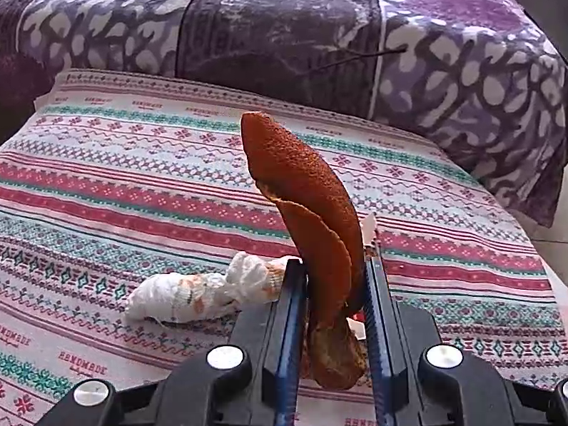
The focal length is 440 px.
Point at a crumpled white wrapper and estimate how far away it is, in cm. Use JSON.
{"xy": [194, 293], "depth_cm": 28.8}
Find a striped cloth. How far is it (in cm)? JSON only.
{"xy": [57, 208], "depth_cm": 34.9}
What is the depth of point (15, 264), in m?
0.296
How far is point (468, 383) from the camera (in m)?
0.068
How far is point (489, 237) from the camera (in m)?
0.407
